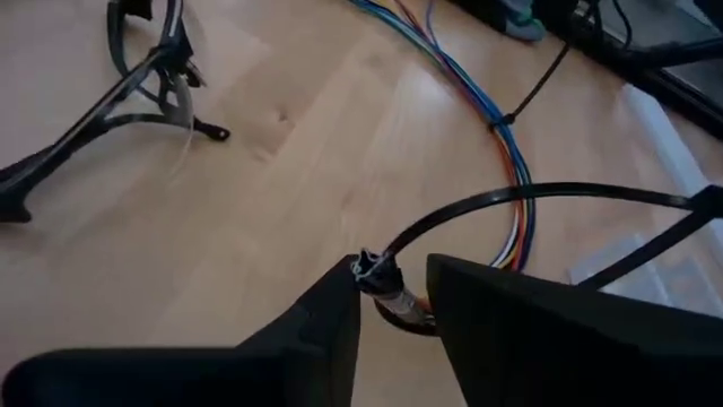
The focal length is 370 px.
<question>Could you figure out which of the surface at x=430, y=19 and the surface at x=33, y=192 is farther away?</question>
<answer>The farther one is the surface at x=430, y=19.</answer>
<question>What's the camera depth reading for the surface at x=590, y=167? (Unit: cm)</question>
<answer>Roughly 33.4 cm from the viewpoint.</answer>
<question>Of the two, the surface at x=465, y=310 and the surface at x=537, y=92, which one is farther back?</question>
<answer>Looks like the surface at x=537, y=92.</answer>
